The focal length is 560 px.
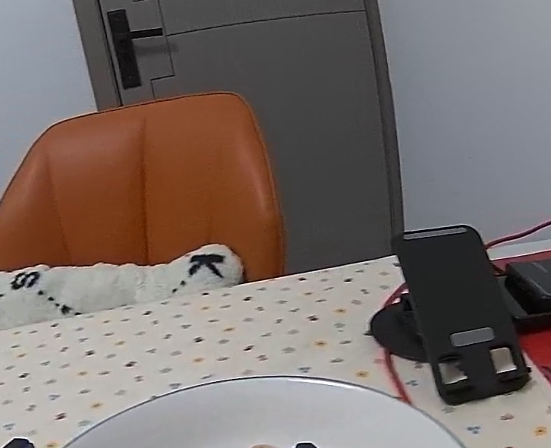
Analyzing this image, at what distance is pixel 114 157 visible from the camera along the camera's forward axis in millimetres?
839

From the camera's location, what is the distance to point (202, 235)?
0.783 metres

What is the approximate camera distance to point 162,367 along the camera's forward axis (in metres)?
0.397

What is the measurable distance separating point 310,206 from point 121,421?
1.579 metres

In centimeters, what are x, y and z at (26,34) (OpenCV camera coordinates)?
(-71.2, -59.5, 152.2)

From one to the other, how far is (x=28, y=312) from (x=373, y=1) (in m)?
1.438

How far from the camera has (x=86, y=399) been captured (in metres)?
0.363

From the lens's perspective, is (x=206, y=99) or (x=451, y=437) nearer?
(x=451, y=437)

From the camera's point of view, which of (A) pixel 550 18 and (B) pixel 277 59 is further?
(B) pixel 277 59

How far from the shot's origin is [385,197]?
1.875m

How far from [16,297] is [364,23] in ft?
4.547

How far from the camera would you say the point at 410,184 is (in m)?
1.769

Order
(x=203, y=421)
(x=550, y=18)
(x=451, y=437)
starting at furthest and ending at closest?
1. (x=550, y=18)
2. (x=203, y=421)
3. (x=451, y=437)

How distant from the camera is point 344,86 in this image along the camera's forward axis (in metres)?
1.748

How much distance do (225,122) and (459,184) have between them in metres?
0.883

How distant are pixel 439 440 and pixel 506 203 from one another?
3.645 ft

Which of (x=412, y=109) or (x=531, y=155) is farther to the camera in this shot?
(x=412, y=109)

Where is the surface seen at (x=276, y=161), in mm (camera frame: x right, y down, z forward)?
(7, -195, 1770)

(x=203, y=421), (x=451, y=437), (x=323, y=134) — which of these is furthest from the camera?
(x=323, y=134)

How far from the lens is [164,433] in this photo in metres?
0.276

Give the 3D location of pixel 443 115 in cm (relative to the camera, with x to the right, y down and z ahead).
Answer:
(45.6, -29.9, 146.4)

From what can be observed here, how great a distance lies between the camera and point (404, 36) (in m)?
1.578

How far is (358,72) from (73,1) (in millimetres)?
888
